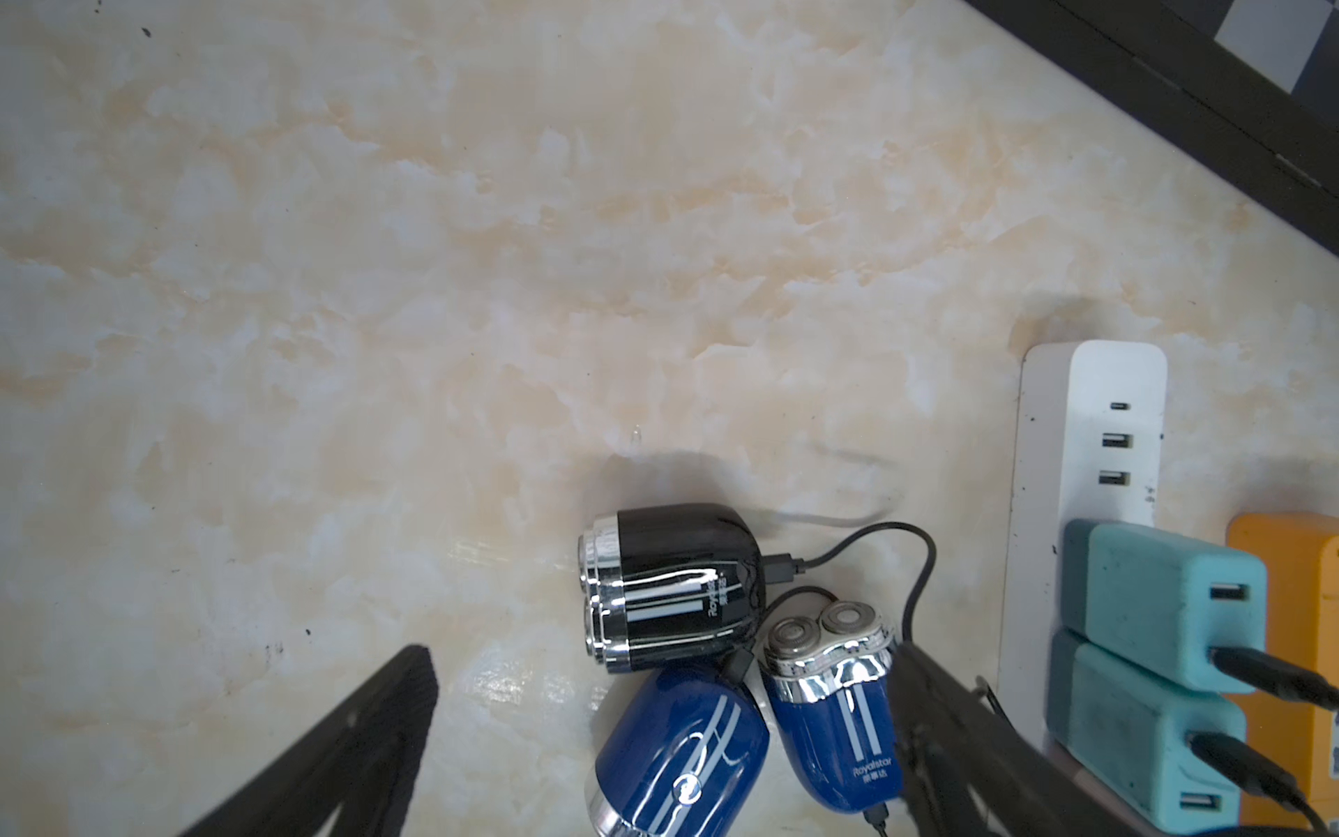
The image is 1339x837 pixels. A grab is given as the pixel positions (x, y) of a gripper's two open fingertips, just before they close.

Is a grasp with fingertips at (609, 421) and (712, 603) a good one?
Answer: No

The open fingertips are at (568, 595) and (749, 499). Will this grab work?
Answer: Yes

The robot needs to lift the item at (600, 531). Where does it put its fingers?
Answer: [[582, 648], [755, 506]]

